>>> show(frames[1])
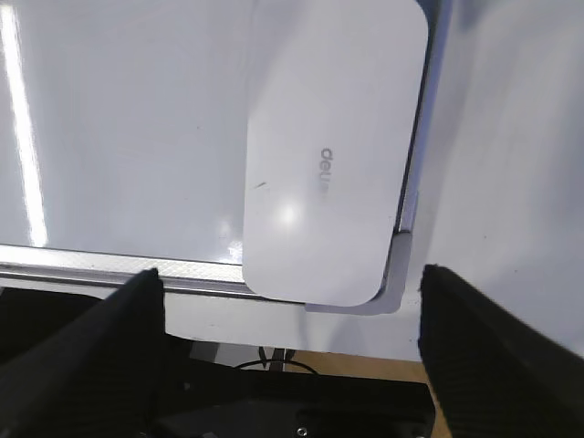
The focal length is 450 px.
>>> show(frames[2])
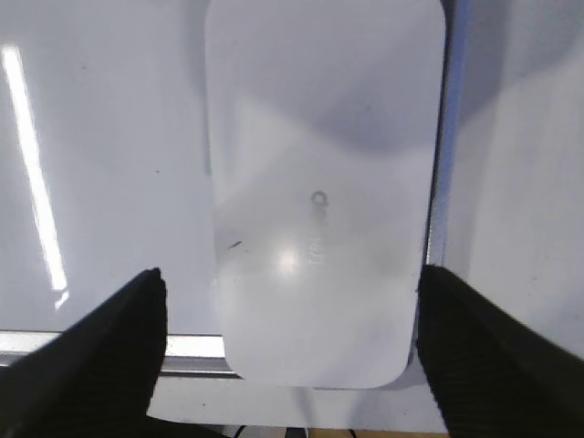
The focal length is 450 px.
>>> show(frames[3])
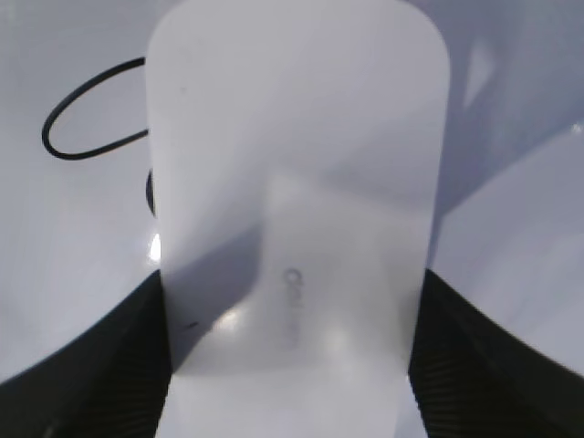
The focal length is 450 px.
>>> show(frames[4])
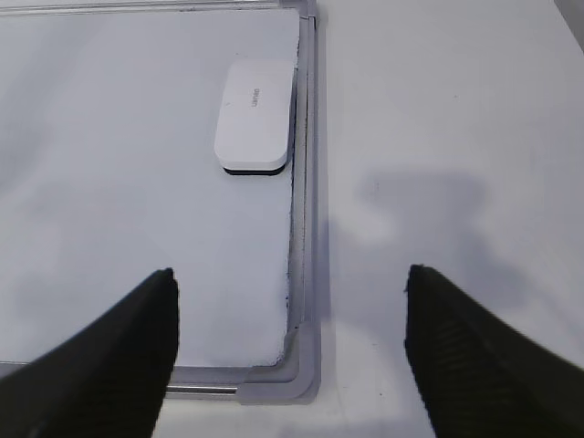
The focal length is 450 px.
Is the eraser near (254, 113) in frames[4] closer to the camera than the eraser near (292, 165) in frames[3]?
no
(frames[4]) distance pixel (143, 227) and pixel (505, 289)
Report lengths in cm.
27.1
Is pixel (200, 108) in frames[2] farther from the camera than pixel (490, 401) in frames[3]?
yes
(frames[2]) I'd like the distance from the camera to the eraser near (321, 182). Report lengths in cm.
13.1
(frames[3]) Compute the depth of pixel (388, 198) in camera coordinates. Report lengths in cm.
9.5
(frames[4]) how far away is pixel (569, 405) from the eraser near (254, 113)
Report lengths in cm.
34.3
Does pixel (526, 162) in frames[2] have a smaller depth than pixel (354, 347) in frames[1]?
yes
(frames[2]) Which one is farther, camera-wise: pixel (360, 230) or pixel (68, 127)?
pixel (68, 127)
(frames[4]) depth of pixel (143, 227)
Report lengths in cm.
35.3
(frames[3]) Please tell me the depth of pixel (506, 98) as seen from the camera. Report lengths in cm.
13.9
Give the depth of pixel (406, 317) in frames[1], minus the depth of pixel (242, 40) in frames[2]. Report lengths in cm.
13.1
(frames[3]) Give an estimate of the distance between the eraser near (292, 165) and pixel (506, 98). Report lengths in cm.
8.4
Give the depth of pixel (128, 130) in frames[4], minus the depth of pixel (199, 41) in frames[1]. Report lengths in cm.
22.3
